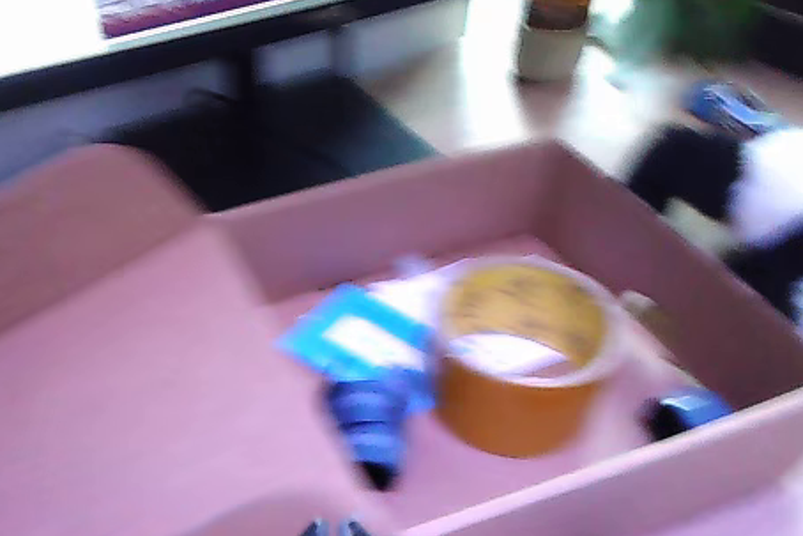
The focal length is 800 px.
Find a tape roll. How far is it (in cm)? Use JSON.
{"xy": [527, 331], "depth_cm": 41.9}
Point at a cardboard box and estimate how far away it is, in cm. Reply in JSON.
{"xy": [32, 443], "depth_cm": 34.6}
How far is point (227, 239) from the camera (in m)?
0.40
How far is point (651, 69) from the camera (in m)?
0.64
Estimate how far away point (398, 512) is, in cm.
35.5
